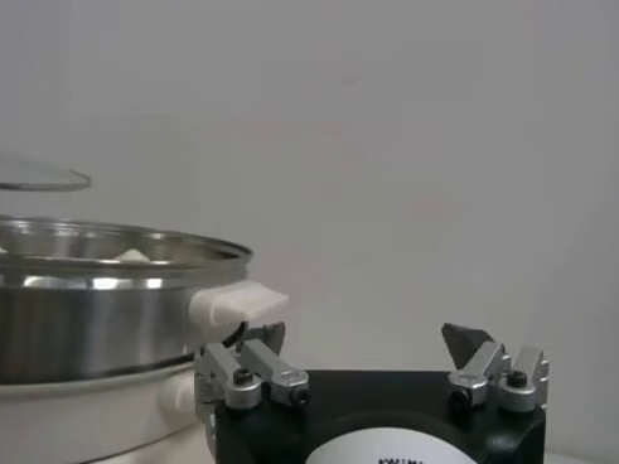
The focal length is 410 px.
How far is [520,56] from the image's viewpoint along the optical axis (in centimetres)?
51.6

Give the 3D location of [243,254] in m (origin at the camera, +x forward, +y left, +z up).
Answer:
(0.433, 0.066, -0.023)

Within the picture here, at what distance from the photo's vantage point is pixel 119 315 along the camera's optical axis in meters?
0.285

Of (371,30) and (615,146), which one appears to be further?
(371,30)

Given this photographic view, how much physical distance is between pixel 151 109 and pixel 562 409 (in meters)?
0.765

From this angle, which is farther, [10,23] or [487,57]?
[10,23]

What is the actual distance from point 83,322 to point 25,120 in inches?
27.80

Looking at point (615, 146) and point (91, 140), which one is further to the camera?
point (91, 140)

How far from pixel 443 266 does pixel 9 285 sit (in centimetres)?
46.5

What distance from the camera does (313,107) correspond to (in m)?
0.612

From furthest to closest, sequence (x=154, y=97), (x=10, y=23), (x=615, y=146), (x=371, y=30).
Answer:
(x=10, y=23), (x=154, y=97), (x=371, y=30), (x=615, y=146)

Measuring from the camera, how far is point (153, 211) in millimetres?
712

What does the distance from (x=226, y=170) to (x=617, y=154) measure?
54.6 centimetres

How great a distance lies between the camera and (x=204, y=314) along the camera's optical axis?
0.304m

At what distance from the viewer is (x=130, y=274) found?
0.938 ft

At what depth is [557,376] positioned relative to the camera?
513 millimetres

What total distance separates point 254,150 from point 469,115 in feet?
1.050

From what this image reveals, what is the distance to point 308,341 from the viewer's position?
0.621 meters

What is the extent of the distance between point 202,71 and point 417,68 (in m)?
0.343

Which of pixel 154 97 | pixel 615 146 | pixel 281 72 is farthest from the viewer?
pixel 154 97

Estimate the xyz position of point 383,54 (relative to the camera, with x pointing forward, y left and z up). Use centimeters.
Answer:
(57.5, -10.6, 25.0)

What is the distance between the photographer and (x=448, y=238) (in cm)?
55.0

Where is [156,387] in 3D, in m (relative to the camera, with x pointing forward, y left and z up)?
(0.304, 0.108, -0.111)
